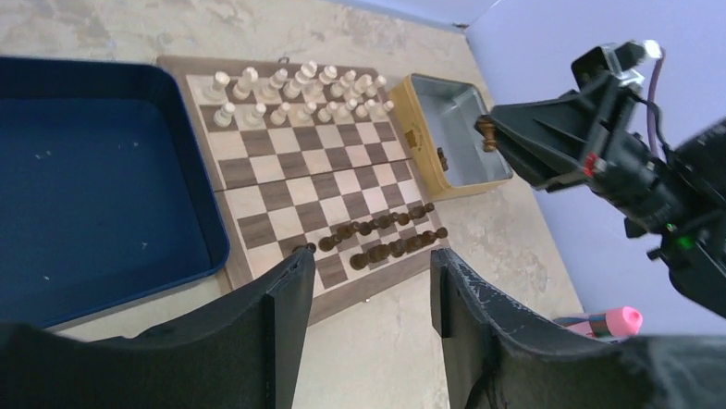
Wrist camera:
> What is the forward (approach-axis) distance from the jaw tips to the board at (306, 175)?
around 21.9 cm
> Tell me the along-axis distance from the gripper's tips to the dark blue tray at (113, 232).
around 10.7 cm
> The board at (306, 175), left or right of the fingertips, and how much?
left by 9.1 cm
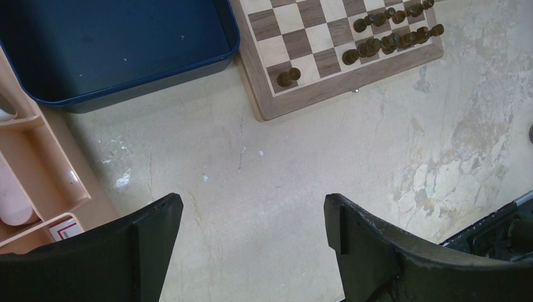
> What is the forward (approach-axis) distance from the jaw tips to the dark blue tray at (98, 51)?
around 17.4 cm
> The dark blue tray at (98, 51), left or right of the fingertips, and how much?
left by 16.4 cm
